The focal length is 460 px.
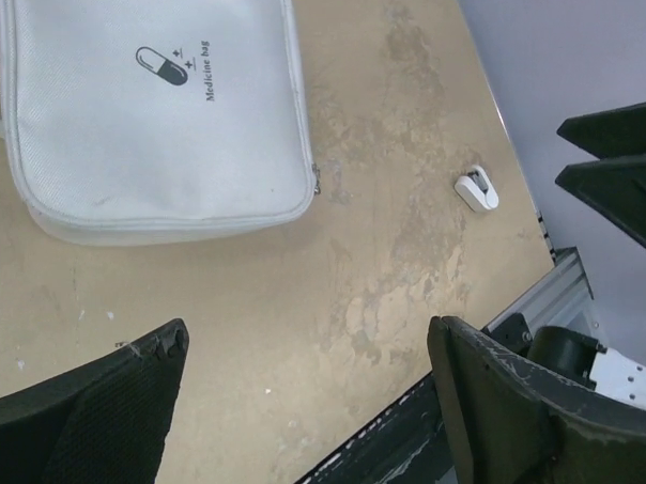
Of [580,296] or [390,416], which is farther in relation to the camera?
[580,296]

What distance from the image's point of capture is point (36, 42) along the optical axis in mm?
316

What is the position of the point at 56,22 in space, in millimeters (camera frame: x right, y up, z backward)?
(-184, 151, -324)

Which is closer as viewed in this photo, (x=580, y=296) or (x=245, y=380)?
(x=245, y=380)

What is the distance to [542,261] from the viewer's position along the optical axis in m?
0.727

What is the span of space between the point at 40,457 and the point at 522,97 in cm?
79.8

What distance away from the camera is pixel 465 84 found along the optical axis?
0.689 meters

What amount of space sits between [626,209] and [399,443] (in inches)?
15.39

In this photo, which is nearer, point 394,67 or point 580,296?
point 394,67

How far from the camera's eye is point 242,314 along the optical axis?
0.456 meters

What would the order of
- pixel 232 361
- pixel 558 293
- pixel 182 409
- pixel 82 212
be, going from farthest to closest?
1. pixel 558 293
2. pixel 232 361
3. pixel 182 409
4. pixel 82 212

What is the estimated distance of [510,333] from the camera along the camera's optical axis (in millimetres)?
650

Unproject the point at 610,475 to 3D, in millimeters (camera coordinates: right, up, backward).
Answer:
(39, -32, -59)

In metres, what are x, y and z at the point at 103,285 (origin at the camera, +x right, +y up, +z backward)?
(-0.187, -0.037, -0.397)

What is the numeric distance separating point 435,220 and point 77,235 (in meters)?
0.423

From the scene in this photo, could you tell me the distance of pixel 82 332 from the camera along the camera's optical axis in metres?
0.384

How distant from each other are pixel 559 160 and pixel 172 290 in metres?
0.622

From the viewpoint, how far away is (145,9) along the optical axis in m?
0.360

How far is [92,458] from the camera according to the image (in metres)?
0.092

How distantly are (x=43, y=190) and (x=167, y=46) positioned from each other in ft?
0.481

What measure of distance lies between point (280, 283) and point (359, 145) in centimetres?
20.1

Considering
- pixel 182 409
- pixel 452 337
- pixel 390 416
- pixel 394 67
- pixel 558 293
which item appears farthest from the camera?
pixel 558 293

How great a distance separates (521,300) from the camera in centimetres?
67.9
